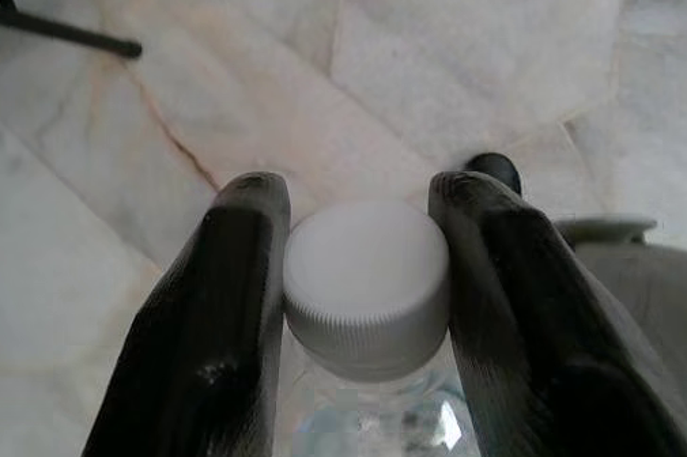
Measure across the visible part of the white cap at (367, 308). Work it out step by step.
Actual size ≈ 3.0 cm
Edge pixels: (367, 200), (367, 382)
Size in the image = 382 - 200 = 182 px
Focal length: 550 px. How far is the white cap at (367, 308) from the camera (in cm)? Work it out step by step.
Depth = focal length · actual size / size in the image = 550 · 3.0 / 182 = 9.1 cm
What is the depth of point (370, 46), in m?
0.659
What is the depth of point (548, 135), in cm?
61.4
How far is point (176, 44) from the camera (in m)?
0.709
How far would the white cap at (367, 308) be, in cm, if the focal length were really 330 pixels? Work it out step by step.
Depth = focal length · actual size / size in the image = 330 · 3.0 / 182 = 5.4 cm
